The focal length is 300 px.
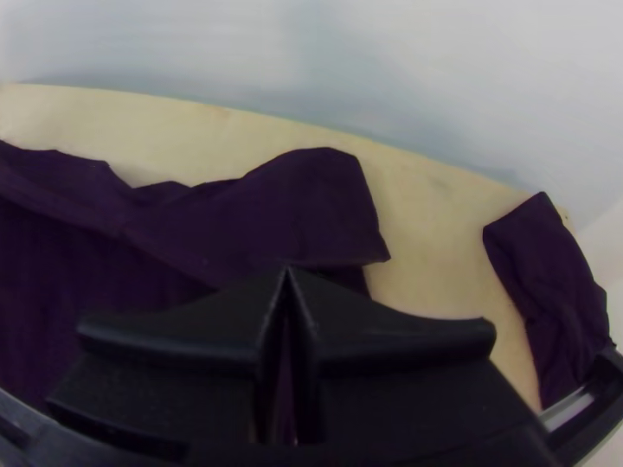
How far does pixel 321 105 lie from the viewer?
0.38 metres

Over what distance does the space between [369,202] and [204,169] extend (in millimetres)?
182

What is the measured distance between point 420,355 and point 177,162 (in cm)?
33.2

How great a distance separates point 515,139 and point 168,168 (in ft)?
1.65

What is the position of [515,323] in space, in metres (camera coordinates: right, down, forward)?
(0.245, 0.116, 0.285)

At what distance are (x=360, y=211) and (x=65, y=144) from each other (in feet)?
1.30

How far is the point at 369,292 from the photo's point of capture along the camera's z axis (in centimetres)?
26.8

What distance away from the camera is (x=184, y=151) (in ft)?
1.04

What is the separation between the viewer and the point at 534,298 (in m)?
0.27

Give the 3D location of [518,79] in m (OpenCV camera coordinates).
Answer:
(0.283, -0.192, 0.284)

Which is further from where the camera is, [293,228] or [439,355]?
[293,228]

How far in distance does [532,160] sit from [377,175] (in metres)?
0.32

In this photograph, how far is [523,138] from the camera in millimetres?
369

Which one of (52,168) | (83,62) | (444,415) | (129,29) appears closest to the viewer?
(444,415)

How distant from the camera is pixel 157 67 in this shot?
0.34 meters

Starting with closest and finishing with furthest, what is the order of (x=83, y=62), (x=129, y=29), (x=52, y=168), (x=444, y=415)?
(x=444, y=415), (x=52, y=168), (x=129, y=29), (x=83, y=62)

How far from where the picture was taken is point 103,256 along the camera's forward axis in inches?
9.22

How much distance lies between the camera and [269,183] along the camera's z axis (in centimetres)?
26.9

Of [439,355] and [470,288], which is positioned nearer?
[439,355]

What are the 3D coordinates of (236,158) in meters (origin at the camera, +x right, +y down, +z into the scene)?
(-0.085, -0.084, 0.322)

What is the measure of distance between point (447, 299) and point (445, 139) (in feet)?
0.81

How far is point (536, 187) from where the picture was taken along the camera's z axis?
1.506ft

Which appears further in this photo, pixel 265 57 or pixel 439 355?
pixel 265 57
